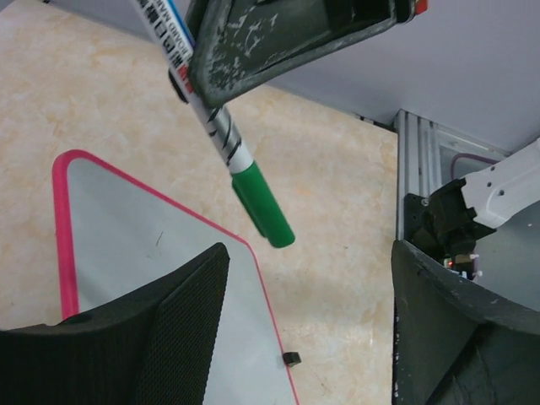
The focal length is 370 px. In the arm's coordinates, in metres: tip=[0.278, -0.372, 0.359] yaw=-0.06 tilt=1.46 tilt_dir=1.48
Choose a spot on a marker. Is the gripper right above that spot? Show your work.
Marker: at (260, 202)
Going straight down, the gripper lands at: (239, 355)
Gap right in the picture ≈ -0.023 m (measured parallel to the ground, though from here the point appears right of the landing spot)
Gap up in the picture ≈ 0.013 m
Picture right, in the arm's axes = (cos(yaw), sin(yaw)) = (cos(-0.06), sin(-0.06)) = (0.998, -0.060)
Picture up, in the arm's axes = (-sin(yaw), cos(yaw)) = (0.060, 0.998)
Move = gap right * picture right + gap up * picture up = -0.023 * (0.998, -0.060) + 0.013 * (0.060, 0.998) = (-0.022, 0.014) m
New position = tip + move = (0.278, -0.372) + (-0.022, 0.014) = (0.256, -0.358) m
Distance to move = sqrt((-0.022)^2 + 0.014^2) = 0.026 m
Lined up (within 0.02 m)? 0.026 >= 0.02, so no
